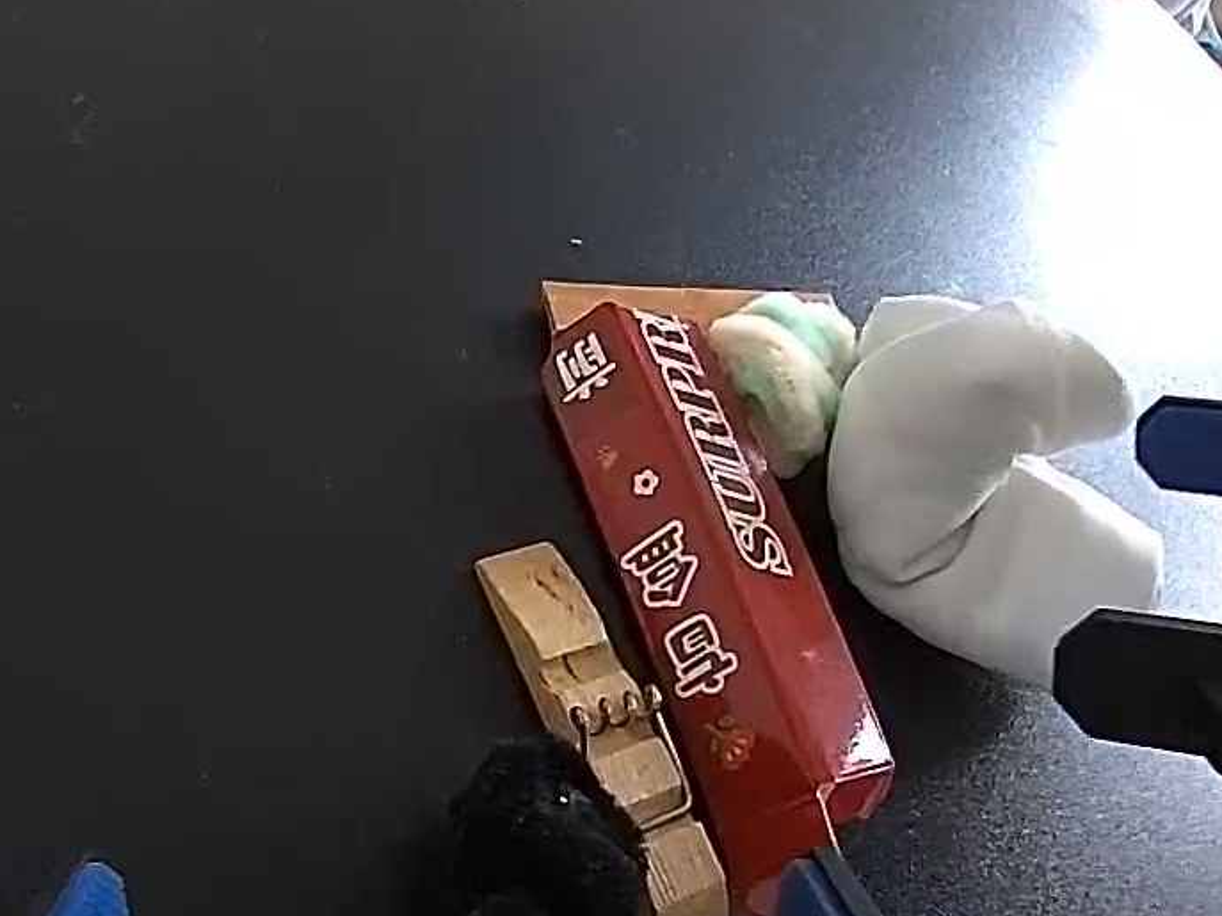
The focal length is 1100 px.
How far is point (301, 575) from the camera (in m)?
0.146
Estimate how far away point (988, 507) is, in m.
0.152
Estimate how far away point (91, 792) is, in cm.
12.6
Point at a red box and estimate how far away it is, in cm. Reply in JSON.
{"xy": [708, 568], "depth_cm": 14.6}
